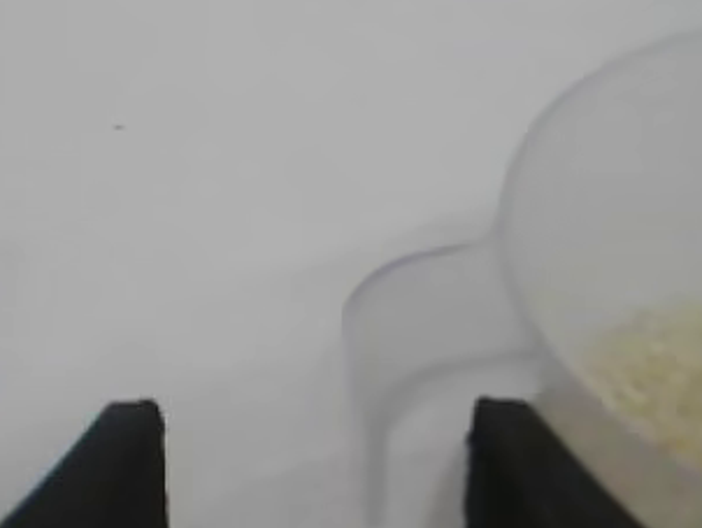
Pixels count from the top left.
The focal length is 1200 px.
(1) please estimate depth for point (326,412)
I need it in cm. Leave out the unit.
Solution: 20.8
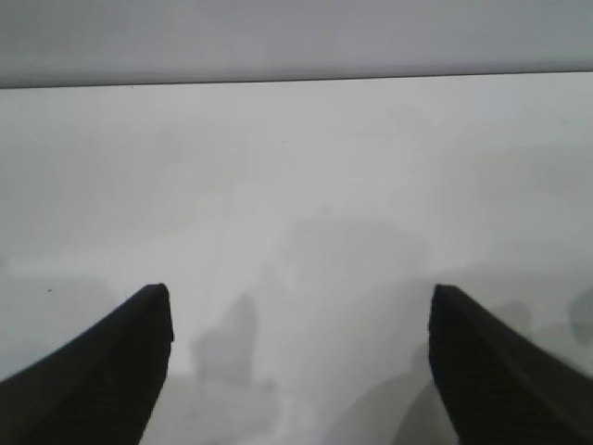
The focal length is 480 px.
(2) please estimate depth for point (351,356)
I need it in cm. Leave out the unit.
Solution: 29.1
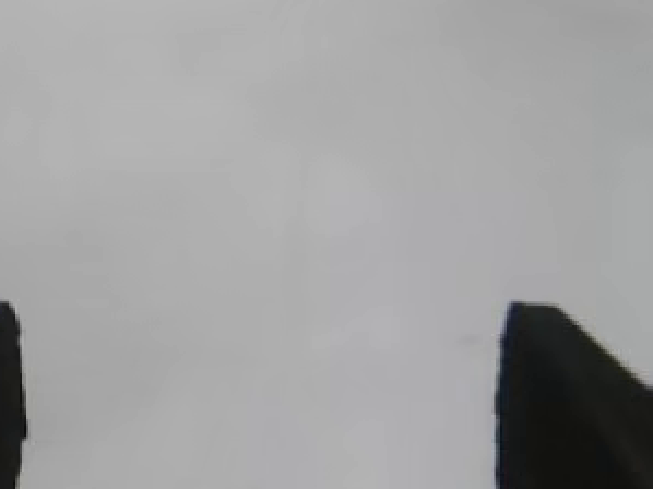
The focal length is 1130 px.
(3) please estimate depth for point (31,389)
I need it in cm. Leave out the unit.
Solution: 34.3
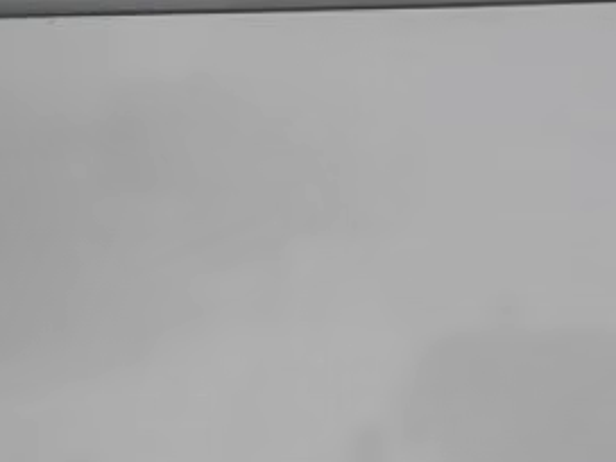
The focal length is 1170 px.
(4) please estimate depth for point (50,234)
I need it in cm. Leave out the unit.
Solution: 29.2
